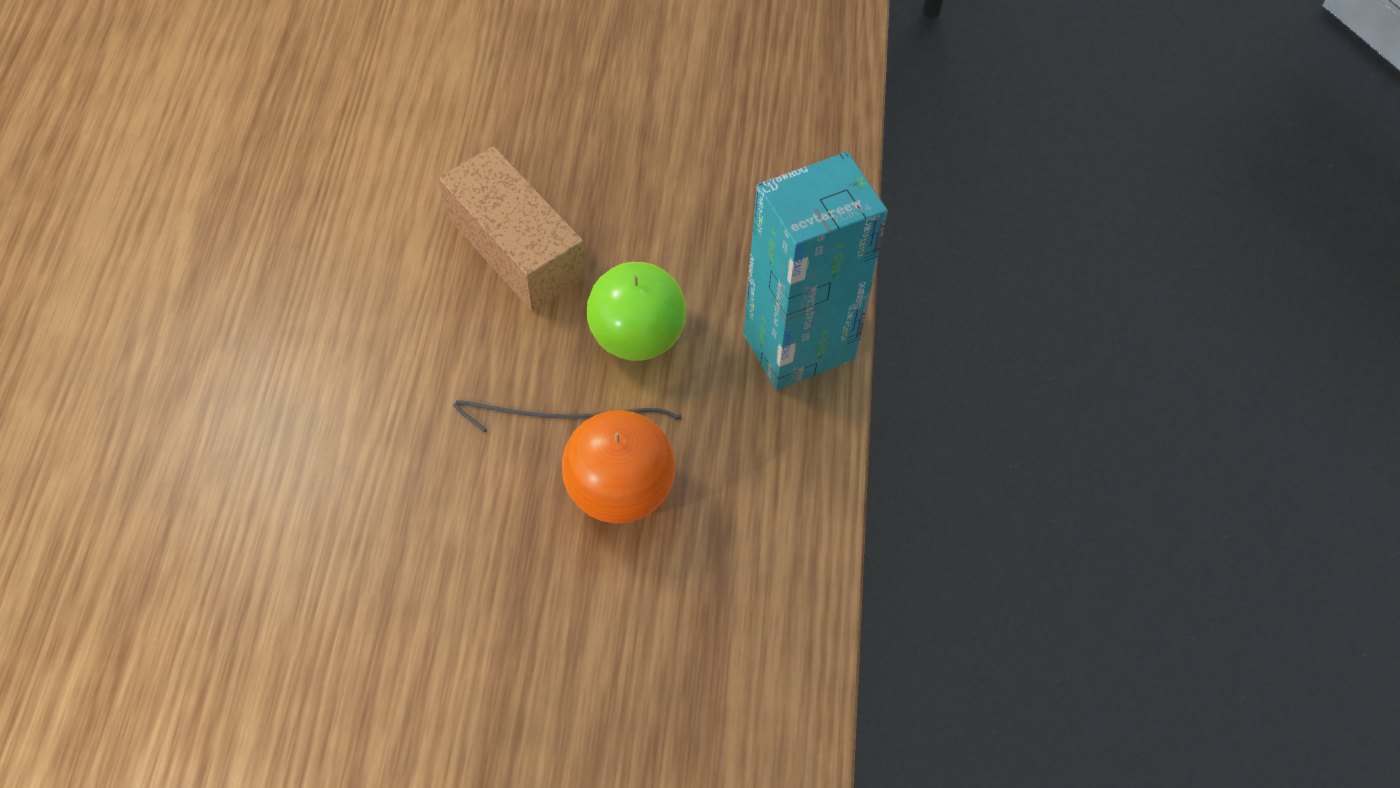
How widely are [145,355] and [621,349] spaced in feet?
1.264

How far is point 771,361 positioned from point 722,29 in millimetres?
390

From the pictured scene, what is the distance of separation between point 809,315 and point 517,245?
0.250 metres

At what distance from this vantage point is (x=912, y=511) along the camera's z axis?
6.132 ft

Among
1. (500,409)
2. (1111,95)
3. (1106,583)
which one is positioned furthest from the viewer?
(1111,95)

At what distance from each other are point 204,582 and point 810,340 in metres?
0.486

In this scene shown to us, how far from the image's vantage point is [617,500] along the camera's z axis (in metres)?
1.046

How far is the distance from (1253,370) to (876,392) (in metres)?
0.523

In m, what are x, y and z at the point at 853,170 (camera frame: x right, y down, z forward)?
(0.109, -0.159, 1.034)

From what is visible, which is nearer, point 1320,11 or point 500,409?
point 500,409

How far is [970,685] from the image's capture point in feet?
5.739

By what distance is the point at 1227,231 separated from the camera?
2.119 metres

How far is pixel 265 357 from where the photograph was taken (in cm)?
116.9

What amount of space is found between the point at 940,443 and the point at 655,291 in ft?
2.899

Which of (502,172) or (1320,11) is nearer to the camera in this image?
(502,172)

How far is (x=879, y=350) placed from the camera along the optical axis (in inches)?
78.60

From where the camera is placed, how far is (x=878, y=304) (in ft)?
6.681

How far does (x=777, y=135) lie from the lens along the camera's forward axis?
1.304m

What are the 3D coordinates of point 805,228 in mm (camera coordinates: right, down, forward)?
(73, -115, 1006)

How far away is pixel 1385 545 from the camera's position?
1.860 meters

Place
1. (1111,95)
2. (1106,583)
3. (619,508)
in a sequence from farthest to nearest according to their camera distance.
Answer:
(1111,95) → (1106,583) → (619,508)

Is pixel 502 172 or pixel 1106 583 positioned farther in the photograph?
pixel 1106 583

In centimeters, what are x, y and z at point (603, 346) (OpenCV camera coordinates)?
(-7.6, -3.8, 114.8)
